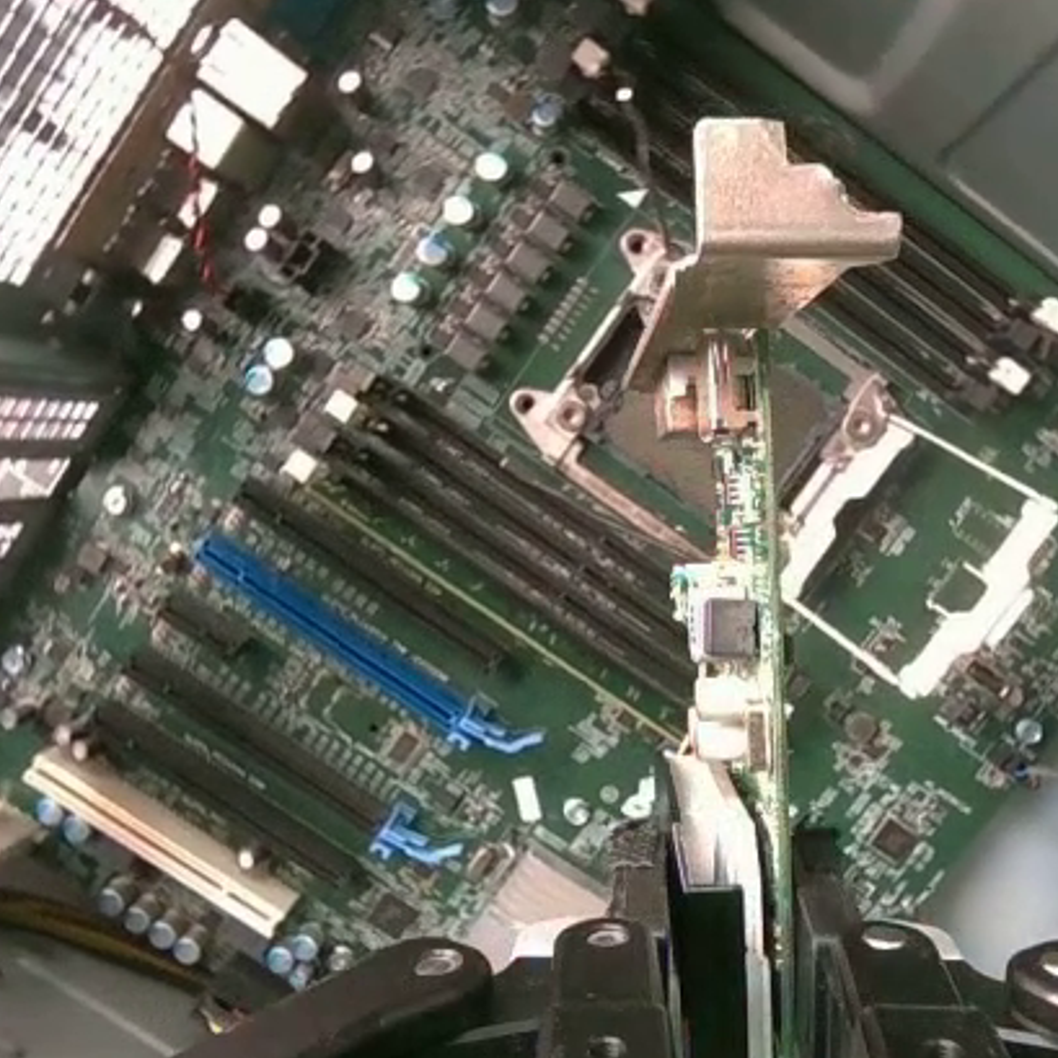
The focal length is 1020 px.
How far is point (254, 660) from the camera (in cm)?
30.6
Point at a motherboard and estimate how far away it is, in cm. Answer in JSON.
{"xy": [334, 691], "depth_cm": 30.7}
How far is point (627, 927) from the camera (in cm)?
11.1
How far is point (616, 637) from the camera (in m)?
0.302
